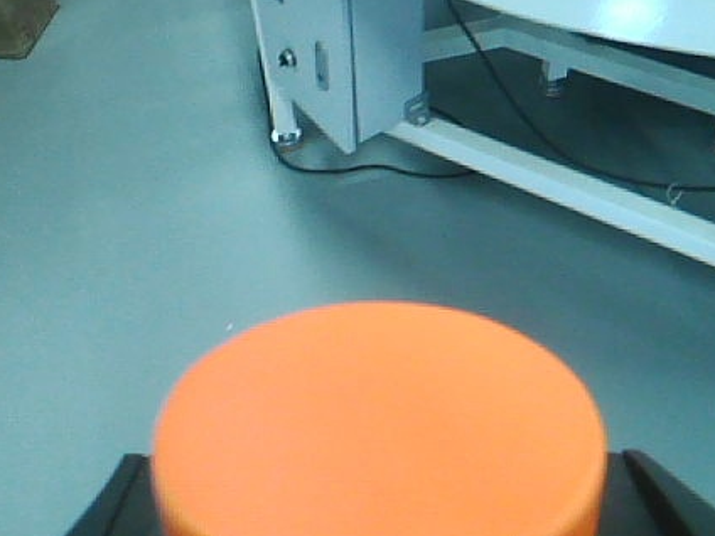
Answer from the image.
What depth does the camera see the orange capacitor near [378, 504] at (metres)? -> 0.07
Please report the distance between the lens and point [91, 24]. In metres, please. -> 2.00
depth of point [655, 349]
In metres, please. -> 1.28
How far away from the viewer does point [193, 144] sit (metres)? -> 1.67
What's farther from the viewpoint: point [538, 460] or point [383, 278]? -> point [383, 278]
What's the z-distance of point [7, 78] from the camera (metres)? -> 1.87
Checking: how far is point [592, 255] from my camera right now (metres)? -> 1.43
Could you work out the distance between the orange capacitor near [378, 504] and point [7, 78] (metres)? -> 1.99
